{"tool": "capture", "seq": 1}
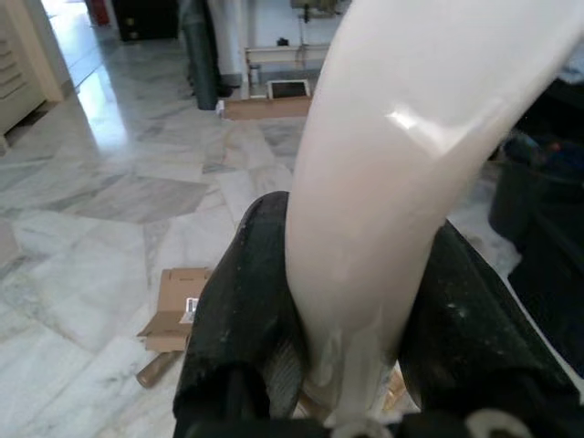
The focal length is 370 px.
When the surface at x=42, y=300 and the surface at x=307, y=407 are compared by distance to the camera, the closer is the surface at x=307, y=407.
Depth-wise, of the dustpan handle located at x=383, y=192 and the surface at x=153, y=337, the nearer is the dustpan handle located at x=383, y=192.
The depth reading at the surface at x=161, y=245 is 122.5 cm.
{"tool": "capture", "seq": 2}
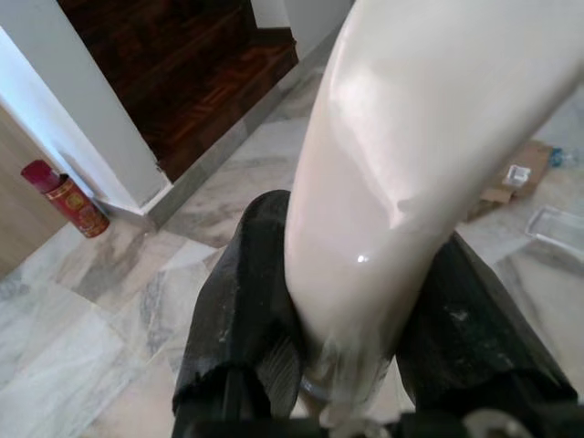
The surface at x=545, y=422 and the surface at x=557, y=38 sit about 7.5 cm from each other.
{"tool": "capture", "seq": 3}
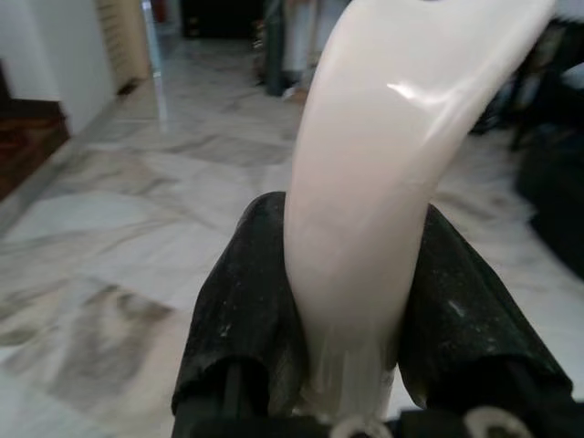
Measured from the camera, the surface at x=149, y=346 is 91.2 cm away.
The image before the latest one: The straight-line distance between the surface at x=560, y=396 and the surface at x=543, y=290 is 91.9 cm.
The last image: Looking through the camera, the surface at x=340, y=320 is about 5.9 cm away.
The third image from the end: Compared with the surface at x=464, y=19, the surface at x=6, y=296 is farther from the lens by 99.6 cm.
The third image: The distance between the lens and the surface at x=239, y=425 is 7.1 cm.
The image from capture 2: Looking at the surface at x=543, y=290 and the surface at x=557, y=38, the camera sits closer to the surface at x=557, y=38.
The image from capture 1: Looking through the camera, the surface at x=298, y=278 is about 6.2 cm away.
